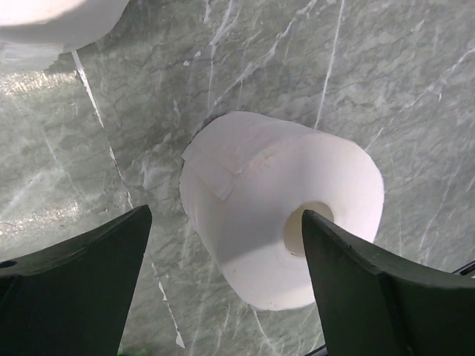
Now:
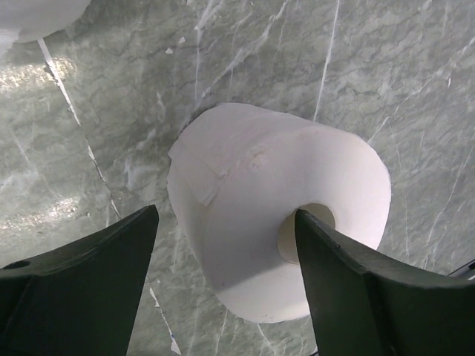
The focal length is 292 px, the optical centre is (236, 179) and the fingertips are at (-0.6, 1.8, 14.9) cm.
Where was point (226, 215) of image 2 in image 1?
[239, 209]
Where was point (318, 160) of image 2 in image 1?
[319, 163]
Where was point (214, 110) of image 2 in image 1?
[225, 118]
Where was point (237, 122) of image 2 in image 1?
[248, 128]
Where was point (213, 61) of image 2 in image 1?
[225, 73]
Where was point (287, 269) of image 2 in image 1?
[291, 260]
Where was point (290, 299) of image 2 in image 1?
[292, 288]
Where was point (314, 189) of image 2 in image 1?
[316, 189]
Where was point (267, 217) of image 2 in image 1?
[275, 213]
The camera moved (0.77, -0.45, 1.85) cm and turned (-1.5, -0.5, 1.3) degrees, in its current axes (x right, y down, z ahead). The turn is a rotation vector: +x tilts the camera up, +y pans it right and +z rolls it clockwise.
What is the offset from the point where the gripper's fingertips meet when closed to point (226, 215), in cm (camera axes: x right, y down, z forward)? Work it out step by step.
In image 1: (239, 209)
Lens distortion: small
Without the rotation = (239, 209) rotated by (1.5, 0.5, -1.3) degrees = (242, 201)
Parallax in x = 242 - 226 = 16 px
Pixels from centre = 242 - 236 = 6 px
Depth = (focal length * move right - pixels from centre * move ahead) / parallax = (292 * 0.77 - 6 * 1.85) / 16 = (224.84 - 11.1) / 16 = 213.74 / 16 = 13.4 cm
Right of the camera = (x - centre x) * depth / focal length = (226 - 236) * 13.4 / 292 = -0.5 cm
Down from the camera = (y - centre y) * depth / focal length = (215 - 179) * 13.4 / 292 = 1.7 cm
Offset = (right, down, depth) - fingertips = (-0.5, 1.7, 13.4) - (-0.6, 1.8, 14.9) = (0.1, -0.1, -1.5) cm
Between the fingers? maybe
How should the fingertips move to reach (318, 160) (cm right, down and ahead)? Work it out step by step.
In image 1: (319, 163)
Lens distortion: small
Without the rotation = (319, 163) rotated by (1.5, 0.5, -1.3) degrees = (321, 153)
Parallax in y = 153 - 160 = -7 px, too small to triangulate
Depth: about 13.3 cm
Right of the camera = (x - centre x) * depth / focal length = (318 - 236) * 13.3 / 292 = 3.7 cm
Down from the camera = (y - centre y) * depth / focal length = (160 - 179) * 13.3 / 292 = -0.9 cm
Offset = (right, down, depth) - fingertips = (3.7, -0.9, 13.3) - (-0.6, 1.8, 14.9) = (4.3, -2.7, -1.6) cm
Between the fingers? no
